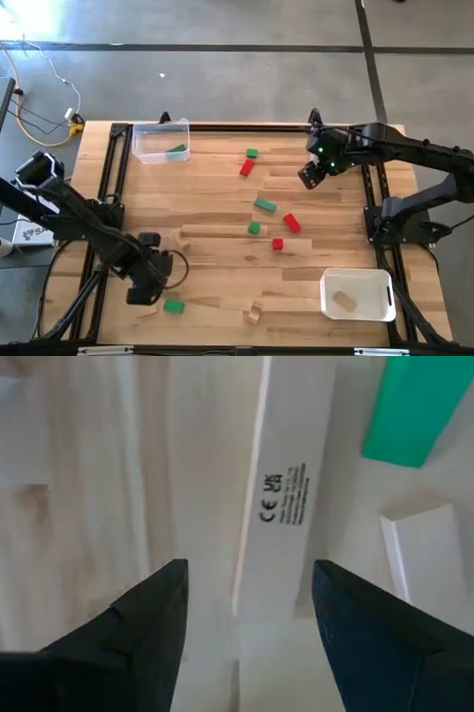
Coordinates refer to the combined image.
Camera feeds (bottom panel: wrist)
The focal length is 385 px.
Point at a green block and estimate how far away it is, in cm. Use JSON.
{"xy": [428, 384], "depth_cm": 16.2}
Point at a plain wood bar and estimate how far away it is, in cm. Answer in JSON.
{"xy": [281, 521], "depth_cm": 19.3}
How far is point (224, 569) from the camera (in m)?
0.199
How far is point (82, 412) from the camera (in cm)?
17.4
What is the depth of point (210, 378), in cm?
17.4
